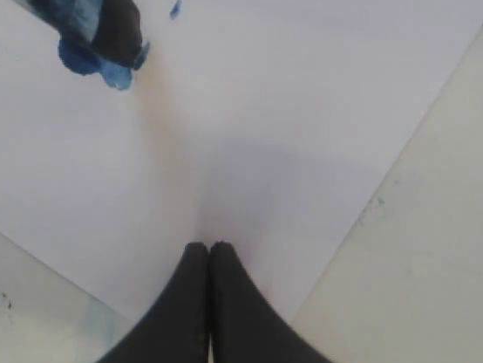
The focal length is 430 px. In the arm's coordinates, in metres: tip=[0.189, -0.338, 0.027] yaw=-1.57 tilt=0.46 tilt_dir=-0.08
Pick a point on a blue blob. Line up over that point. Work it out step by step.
Blue blob: pixel (95, 65)
Where the gripper would land: (206, 269)
Offset right in the picture ≈ -0.034 m
Offset up in the picture ≈ 0.061 m
Picture right, in the arm's axes = (cos(yaw), sin(yaw)) = (cos(-1.57), sin(-1.57)) = (0.001, -1.000)
Picture up, in the arm's axes = (-sin(yaw), cos(yaw)) = (1.000, 0.001)
Move = offset right × picture right + offset up × picture up = -0.034 × (0.001, -1.000) + 0.061 × (1.000, 0.001) = (0.061, 0.034) m
Target = tip + move = (0.189, -0.338) + (0.061, 0.034) = (0.250, -0.304) m
Distance to move = √(0.061² + 0.034²) = 0.070 m
Lined up before the move (within 0.02 m)? 0.070 ≥ 0.02, so no
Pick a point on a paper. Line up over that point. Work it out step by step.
Paper: pixel (274, 101)
Where the gripper would land: (206, 269)
Offset right in the picture ≈ 0.022 m
Offset up in the picture ≈ 0.052 m
Picture right, in the arm's axes = (cos(yaw), sin(yaw)) = (cos(-1.57), sin(-1.57)) = (0.001, -1.000)
Picture up, in the arm's axes = (-sin(yaw), cos(yaw)) = (1.000, 0.001)
Move = offset right × picture right + offset up × picture up = 0.022 × (0.001, -1.000) + 0.052 × (1.000, 0.001) = (0.052, -0.022) m
Target = tip + move = (0.189, -0.338) + (0.052, -0.022) = (0.241, -0.360) m
Distance to move = √(0.052² + (-0.022)²) = 0.056 m
Lined up before the move (within 0.02 m)? 0.056 ≥ 0.02, so no
